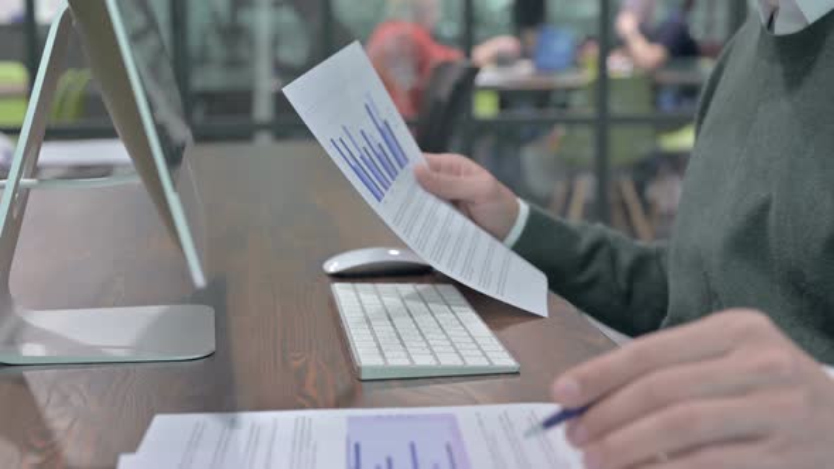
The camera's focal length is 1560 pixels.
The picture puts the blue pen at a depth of 3.0ft.
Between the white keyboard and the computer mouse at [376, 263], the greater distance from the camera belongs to the computer mouse.
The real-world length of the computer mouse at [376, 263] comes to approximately 0.3ft.
